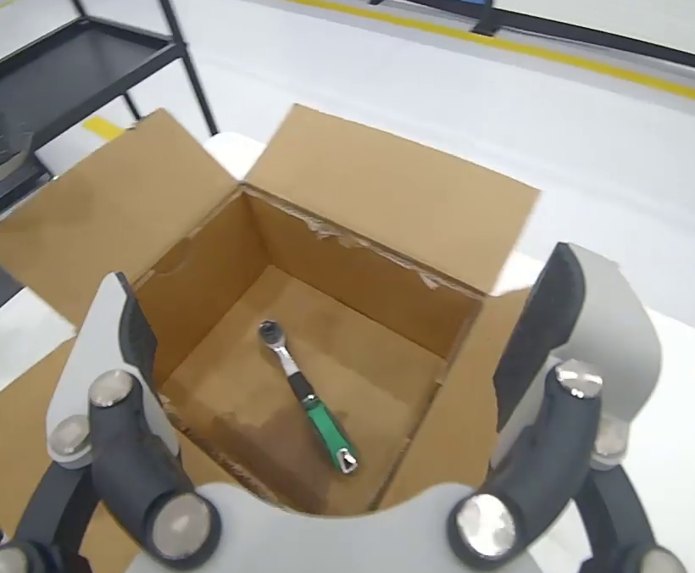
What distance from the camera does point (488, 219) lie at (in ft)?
1.248

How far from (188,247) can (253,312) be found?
0.455ft

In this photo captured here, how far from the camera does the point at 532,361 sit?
0.298 ft

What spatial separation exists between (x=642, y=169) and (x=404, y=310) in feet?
4.871

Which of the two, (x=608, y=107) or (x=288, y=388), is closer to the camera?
(x=288, y=388)

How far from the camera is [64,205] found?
1.255ft

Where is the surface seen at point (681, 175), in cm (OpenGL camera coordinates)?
(123.0, 38.6, -139.7)

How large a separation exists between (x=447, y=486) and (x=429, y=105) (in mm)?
1862

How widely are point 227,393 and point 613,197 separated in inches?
56.72

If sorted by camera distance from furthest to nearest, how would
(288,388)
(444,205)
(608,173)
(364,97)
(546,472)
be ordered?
1. (364,97)
2. (608,173)
3. (288,388)
4. (444,205)
5. (546,472)

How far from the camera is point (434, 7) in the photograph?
215.8 centimetres

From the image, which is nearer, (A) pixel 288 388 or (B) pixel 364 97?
(A) pixel 288 388

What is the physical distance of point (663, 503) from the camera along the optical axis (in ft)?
1.338

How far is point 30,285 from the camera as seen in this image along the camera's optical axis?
1.205ft

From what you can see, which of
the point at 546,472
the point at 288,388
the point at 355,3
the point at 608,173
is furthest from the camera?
the point at 355,3

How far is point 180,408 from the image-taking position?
494 mm

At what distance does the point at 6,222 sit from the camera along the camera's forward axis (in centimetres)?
36.2

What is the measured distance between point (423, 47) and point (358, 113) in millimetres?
665

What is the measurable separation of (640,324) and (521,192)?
33.4 cm

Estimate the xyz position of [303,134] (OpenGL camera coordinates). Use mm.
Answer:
(-55, 170, -460)

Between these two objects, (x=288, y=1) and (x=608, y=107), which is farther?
(x=288, y=1)

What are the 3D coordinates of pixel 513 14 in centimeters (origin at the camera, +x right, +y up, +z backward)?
(88.1, 142.0, -195.6)

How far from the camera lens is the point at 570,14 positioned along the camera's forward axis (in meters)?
1.805
